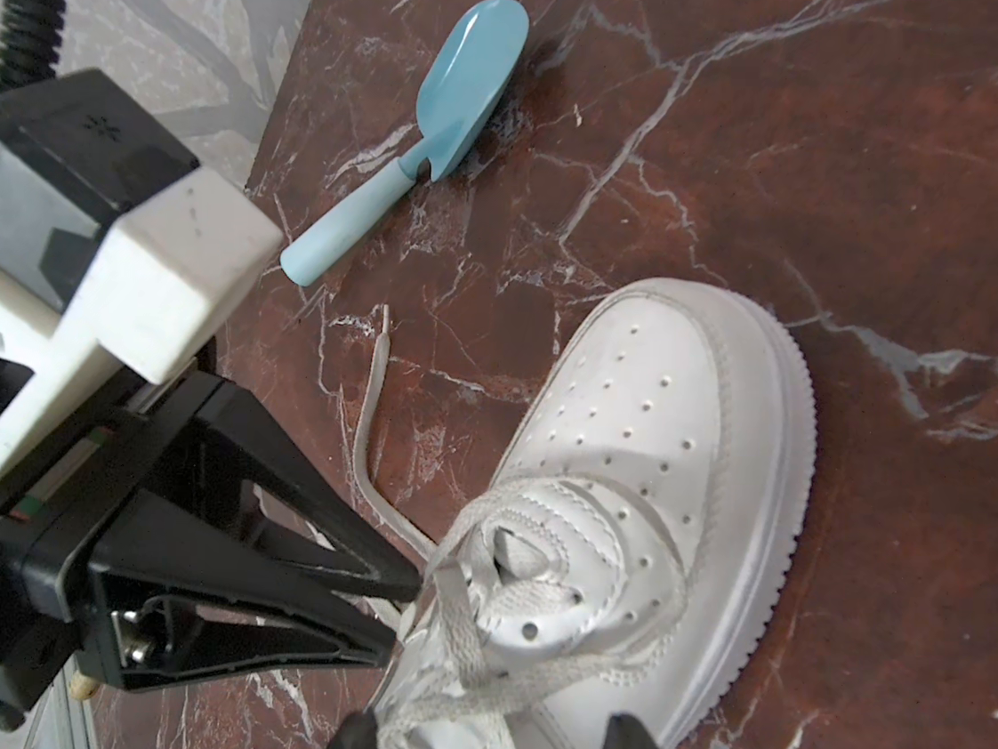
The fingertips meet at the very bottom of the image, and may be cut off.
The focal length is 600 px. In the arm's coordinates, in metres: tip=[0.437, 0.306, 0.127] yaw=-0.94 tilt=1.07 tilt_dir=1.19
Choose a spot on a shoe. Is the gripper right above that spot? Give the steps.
Shoe: at (607, 572)
Going straight down, the gripper lands at: (759, 695)
Gap right in the image ~ -0.004 m
Gap up in the image ~ 0.028 m
Image right, in the arm's axes = (cos(yaw), sin(yaw)) = (cos(-0.94), sin(-0.94)) = (0.590, -0.808)
Image up, in the arm's axes = (-sin(yaw), cos(yaw)) = (0.808, 0.590)
Move = gap right * image right + gap up * image up = -0.004 * (0.590, -0.808) + 0.028 * (0.808, 0.590) = (0.020, 0.020) m
Target = tip + move = (0.437, 0.306) + (0.020, 0.020) = (0.457, 0.326) m
Distance to move = sqrt(0.020**2 + 0.020**2) = 0.028 m
Lined up (within 0.02 m)? 0.028 >= 0.02, so no
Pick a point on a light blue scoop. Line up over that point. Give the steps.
Light blue scoop: at (477, 60)
Going straight down, the gripper lands at: (759, 695)
Gap right in the image ~ -0.086 m
Gap up in the image ~ 0.277 m
Image right, in the arm's axes = (cos(yaw), sin(yaw)) = (cos(-0.94), sin(-0.94)) = (0.590, -0.808)
Image up, in the arm's axes = (-sin(yaw), cos(yaw)) = (0.808, 0.590)
Move = gap right * image right + gap up * image up = -0.086 * (0.590, -0.808) + 0.277 * (0.808, 0.590) = (0.173, 0.233) m
Target = tip + move = (0.437, 0.306) + (0.173, 0.233) = (0.610, 0.539) m
Distance to move = sqrt(0.173**2 + 0.233**2) = 0.290 m
Lined up already (within 0.02 m)? 0.290 >= 0.02, so no
